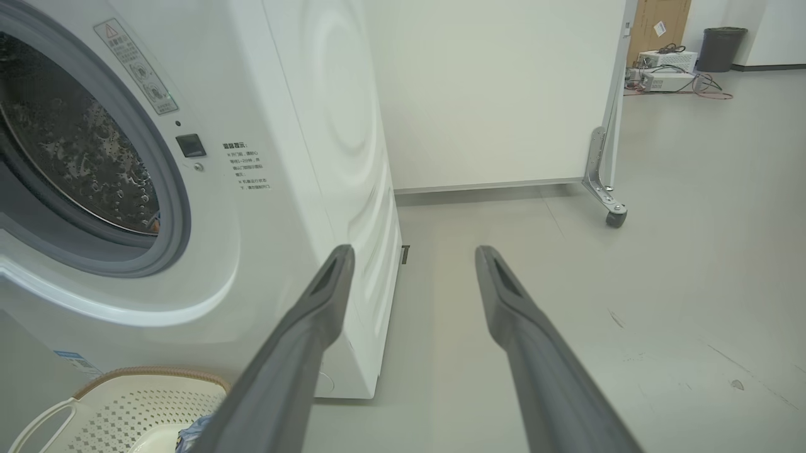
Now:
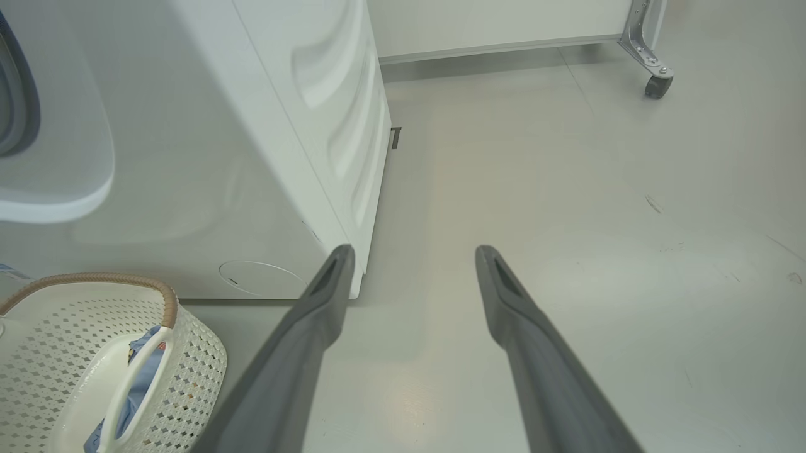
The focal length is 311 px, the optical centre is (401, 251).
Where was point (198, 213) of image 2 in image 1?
[268, 328]
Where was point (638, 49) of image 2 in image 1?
[597, 189]
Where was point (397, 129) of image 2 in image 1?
[406, 247]
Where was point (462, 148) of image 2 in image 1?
[459, 265]
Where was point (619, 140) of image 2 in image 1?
[587, 264]
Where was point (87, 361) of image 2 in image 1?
[127, 447]
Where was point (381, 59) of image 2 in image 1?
[394, 191]
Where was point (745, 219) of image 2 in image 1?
[694, 334]
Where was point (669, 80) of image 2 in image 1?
[623, 215]
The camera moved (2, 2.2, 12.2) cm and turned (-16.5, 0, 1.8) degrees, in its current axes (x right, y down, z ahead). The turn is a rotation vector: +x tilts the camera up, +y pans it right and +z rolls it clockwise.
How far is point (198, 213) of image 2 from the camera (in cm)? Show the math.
Same point in image 1: (268, 328)
Lens distortion: small
Corrected for the turn = (268, 328) rotated by (16.5, 0, -1.8) degrees = (273, 241)
Shift in x = 273 - 198 = 75 px
Pixels from centre = 273 - 401 = -128 px
Depth = (focal length * move right - pixels from centre * move ahead) / shift = (311 * 2 - (-128) * 12.2) / 75 = (622 - (-1561.6)) / 75 = 2183.6 / 75 = 29.1 cm
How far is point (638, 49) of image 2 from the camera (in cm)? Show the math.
Same point in image 1: (597, 189)
Lens distortion: too large to triangulate
Depth by eye ≈ 70.0 cm
